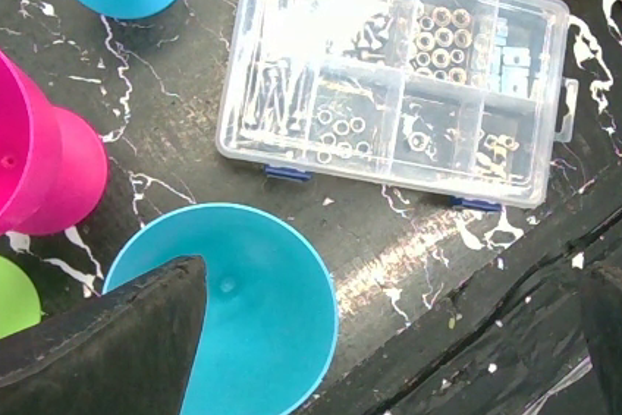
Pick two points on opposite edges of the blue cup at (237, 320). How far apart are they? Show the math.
Actual size ~ 8.5 cm
Edges: (178, 210), (288, 414)
Size in the image = sqrt((288 - 178)**2 + (414 - 210)**2) = 232 px
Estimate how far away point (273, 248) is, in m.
0.26
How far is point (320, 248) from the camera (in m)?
0.40
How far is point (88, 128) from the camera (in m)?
0.36
